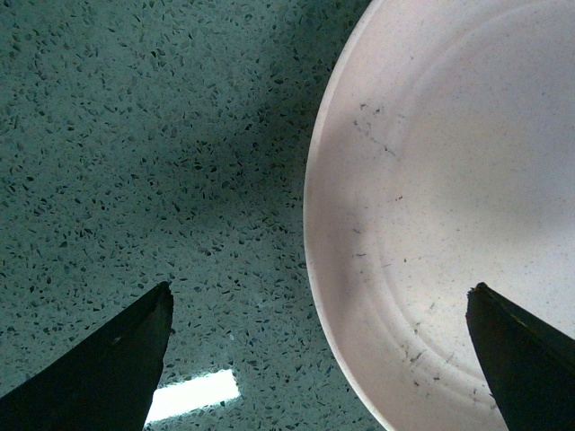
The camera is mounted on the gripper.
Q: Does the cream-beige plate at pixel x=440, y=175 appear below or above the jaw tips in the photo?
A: In the photo, the cream-beige plate at pixel x=440, y=175 is above the jaw tips.
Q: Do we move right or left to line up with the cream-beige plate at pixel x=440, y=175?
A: Confirmed: right.
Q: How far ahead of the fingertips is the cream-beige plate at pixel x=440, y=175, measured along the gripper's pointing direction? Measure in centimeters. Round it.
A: About 5 centimeters along the axis.
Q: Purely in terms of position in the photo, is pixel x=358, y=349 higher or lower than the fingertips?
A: In the photo, pixel x=358, y=349 appears lower than the fingertips.
